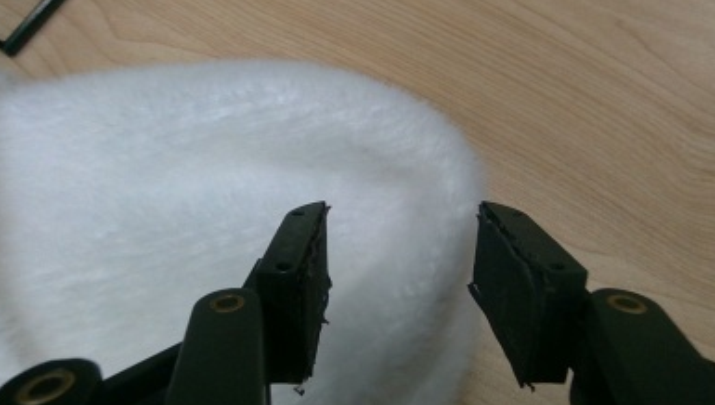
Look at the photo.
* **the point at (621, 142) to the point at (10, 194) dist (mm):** 244
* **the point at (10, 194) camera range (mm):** 164
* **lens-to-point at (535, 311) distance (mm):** 69
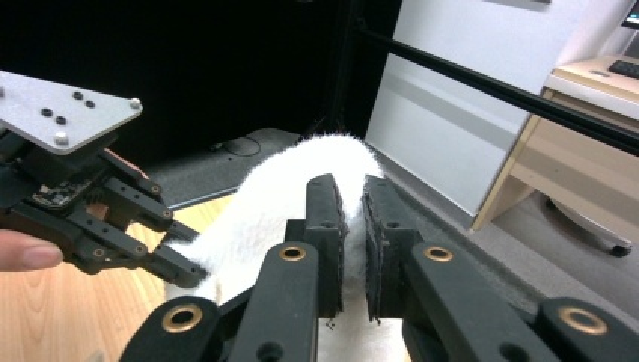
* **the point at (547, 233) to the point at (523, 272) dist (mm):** 345
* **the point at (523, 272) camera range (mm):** 1305
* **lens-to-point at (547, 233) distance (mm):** 1515
